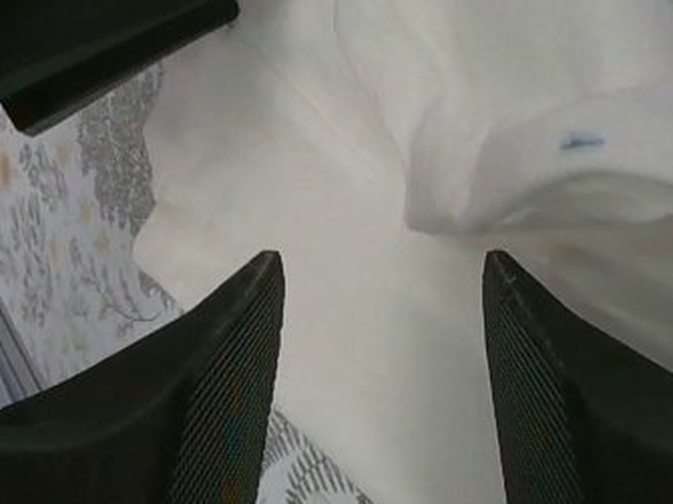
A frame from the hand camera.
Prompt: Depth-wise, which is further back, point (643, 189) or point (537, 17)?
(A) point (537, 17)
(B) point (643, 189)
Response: (A)

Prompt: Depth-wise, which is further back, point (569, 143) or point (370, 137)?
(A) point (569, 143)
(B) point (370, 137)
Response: (B)

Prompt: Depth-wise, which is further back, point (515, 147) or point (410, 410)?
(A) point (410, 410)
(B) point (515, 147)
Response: (A)

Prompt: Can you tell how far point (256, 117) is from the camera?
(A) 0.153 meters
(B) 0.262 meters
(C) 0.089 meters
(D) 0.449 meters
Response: (B)

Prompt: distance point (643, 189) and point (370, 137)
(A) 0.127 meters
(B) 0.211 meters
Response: (A)

